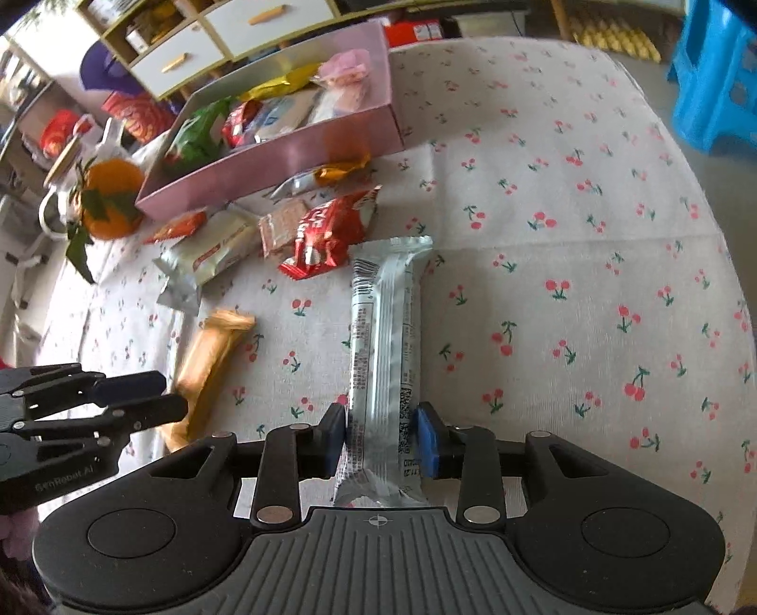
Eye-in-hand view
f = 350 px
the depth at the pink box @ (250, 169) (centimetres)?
about 24.9 centimetres
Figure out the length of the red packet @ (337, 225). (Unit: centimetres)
about 6.8 centimetres
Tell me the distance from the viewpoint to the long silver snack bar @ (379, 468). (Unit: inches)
about 4.7 inches
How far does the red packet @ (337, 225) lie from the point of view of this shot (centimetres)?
about 19.4 centimetres
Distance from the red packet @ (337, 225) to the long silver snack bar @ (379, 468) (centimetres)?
about 13.4 centimetres
